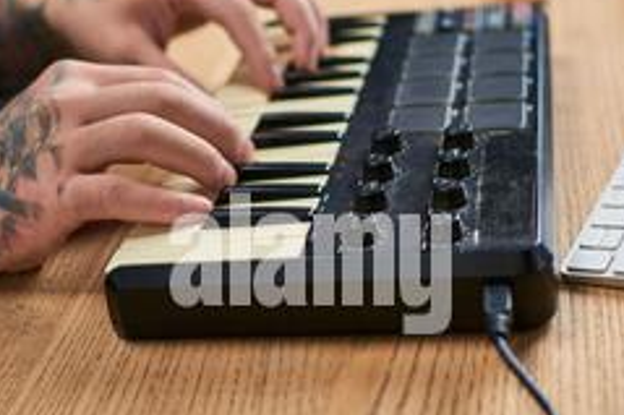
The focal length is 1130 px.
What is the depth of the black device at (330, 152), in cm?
51.6
